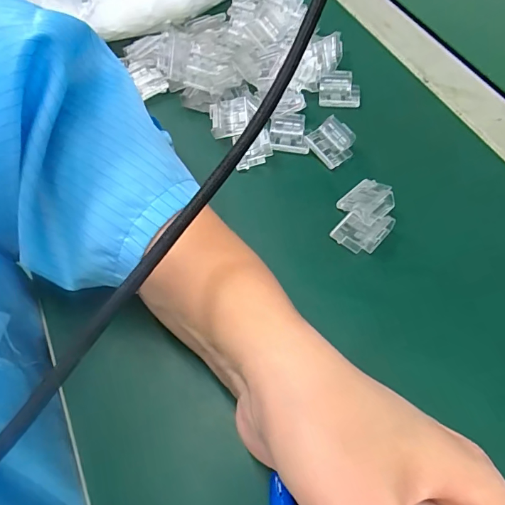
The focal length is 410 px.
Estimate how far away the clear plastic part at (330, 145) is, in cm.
26.9
